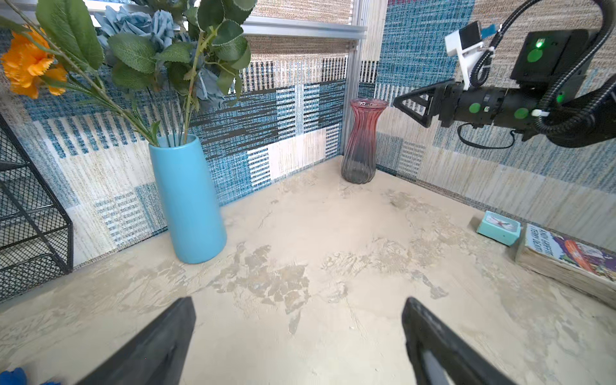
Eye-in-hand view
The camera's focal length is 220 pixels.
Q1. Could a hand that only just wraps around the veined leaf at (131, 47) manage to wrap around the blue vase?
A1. No

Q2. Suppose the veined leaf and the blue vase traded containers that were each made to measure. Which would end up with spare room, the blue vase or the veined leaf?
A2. The veined leaf

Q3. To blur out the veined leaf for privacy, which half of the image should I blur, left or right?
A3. Left

